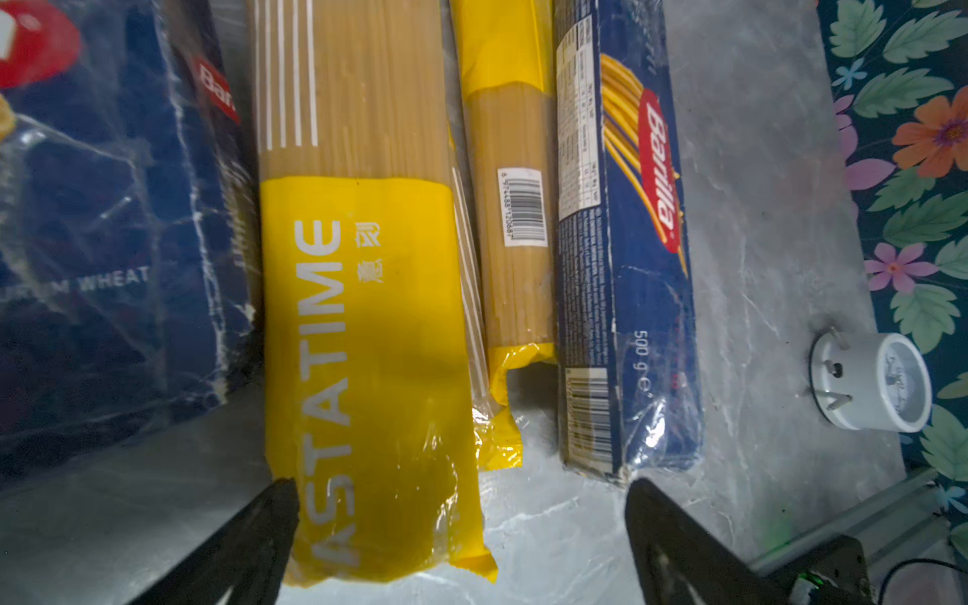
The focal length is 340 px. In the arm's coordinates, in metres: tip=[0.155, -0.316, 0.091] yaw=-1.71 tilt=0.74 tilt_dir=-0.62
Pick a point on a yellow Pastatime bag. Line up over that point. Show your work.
Yellow Pastatime bag: pixel (368, 387)
Spot straight below the gripper: (423, 468)
Error right in the picture ≈ -0.021 m
Error up in the picture ≈ 0.028 m
Picture right, in the arm's axes = (cos(yaw), sin(yaw)) = (cos(-1.71), sin(-1.71)) = (-0.139, -0.990)
Picture up, in the arm's axes = (-sin(yaw), cos(yaw)) = (0.990, -0.139)
Move = error right * picture right + error up * picture up = -0.021 * (-0.139, -0.990) + 0.028 * (0.990, -0.139) = (0.031, 0.017) m
Goal = tip + move = (0.155, -0.316) + (0.031, 0.017) = (0.186, -0.299) m
Distance to move = sqrt(0.031^2 + 0.017^2) = 0.035 m
Lined up before moving (within 0.02 m)? 0.035 >= 0.02, so no
